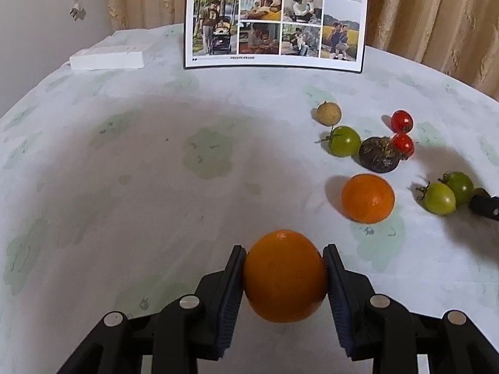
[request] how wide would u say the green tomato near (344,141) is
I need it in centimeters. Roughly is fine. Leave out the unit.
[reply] 3
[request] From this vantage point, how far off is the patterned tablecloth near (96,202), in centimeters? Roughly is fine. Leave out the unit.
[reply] 17
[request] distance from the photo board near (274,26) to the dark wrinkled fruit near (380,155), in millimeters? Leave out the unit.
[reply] 267
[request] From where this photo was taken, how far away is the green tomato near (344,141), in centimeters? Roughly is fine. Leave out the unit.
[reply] 23
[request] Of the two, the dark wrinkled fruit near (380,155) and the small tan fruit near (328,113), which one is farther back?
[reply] small tan fruit
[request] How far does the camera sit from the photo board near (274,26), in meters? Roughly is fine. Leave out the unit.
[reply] 0.35
